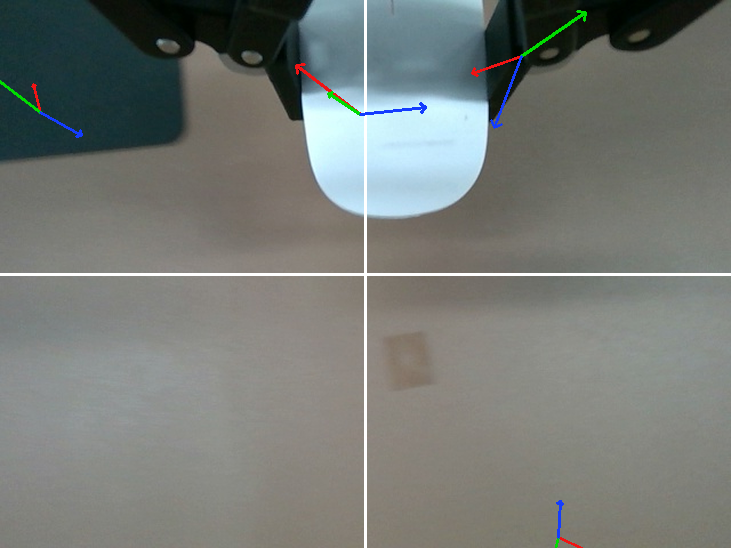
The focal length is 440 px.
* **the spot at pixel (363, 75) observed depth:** 13.9 cm
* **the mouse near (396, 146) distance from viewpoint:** 14.2 cm
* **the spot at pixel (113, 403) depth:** 23.6 cm
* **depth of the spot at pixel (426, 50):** 13.7 cm
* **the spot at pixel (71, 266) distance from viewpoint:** 24.7 cm
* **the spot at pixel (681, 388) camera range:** 24.5 cm
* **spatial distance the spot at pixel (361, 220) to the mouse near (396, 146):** 11.5 cm
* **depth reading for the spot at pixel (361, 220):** 25.6 cm
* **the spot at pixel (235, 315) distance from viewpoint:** 24.5 cm
